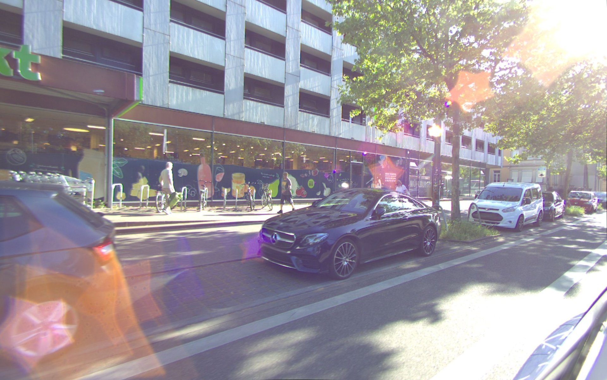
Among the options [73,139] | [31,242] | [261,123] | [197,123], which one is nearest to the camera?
[31,242]

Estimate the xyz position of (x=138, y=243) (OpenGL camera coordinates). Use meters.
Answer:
(-3.56, -1.23, -6.96)

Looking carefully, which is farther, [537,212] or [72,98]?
[537,212]

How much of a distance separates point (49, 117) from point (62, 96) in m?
3.92

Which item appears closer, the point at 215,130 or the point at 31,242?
the point at 31,242

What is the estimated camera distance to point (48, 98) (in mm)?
10278

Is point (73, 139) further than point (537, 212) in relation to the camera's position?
Yes

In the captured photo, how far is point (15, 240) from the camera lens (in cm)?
253

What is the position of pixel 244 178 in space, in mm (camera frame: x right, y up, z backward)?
(-2622, 362, -15063)

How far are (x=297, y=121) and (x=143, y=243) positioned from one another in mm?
14225

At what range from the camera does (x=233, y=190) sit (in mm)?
14673

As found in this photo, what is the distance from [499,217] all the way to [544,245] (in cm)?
315

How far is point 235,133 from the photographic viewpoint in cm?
1468

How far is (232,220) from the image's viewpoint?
10.4 m

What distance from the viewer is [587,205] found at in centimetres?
2148

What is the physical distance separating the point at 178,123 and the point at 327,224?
33.1ft

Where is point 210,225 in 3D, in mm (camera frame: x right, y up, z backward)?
(-2773, -1171, -9759)

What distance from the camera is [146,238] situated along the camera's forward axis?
755 cm

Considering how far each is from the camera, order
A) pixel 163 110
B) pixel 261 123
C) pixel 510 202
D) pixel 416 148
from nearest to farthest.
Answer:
pixel 510 202 → pixel 163 110 → pixel 261 123 → pixel 416 148

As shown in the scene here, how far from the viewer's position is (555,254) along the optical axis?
737 cm

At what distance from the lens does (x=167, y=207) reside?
35.4 feet

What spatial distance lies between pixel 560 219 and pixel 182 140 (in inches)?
774

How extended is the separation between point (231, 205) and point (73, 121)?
22.7 feet
